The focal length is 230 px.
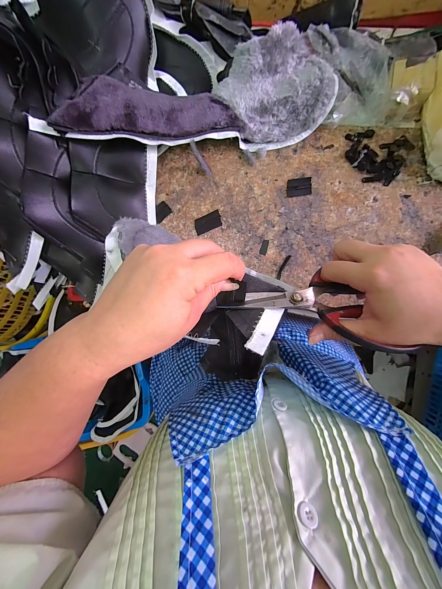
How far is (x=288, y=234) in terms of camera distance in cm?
35.7

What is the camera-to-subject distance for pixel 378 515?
14.6cm

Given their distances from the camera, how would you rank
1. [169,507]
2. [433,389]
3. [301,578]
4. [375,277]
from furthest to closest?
[433,389]
[375,277]
[169,507]
[301,578]

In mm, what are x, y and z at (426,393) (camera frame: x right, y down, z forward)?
(694, 335, 760)

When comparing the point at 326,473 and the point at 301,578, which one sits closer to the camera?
the point at 301,578

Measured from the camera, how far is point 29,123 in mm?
287

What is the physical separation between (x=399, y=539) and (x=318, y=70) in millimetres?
531

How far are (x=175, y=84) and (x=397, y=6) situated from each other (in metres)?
0.383

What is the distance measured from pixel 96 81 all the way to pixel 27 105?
0.308 feet

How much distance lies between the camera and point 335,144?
35.9 cm

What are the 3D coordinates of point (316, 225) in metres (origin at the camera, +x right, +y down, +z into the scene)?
(0.148, -0.107, 0.351)

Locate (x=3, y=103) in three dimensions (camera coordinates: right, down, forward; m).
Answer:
(-0.274, -0.240, 0.284)

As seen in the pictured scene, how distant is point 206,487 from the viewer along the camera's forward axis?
6.24 inches

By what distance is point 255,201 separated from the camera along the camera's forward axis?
1.208ft

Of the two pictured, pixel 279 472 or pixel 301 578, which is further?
pixel 279 472

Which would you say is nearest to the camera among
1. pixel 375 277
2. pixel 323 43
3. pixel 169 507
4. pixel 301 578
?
pixel 301 578

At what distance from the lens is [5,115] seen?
288 millimetres

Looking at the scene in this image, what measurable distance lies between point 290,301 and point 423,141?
35.5 centimetres

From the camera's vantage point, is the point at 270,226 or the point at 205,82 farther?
the point at 205,82

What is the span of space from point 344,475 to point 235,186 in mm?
383

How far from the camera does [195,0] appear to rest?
15.66 inches

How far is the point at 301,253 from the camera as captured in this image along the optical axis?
0.350 metres

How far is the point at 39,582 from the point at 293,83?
1.930 feet
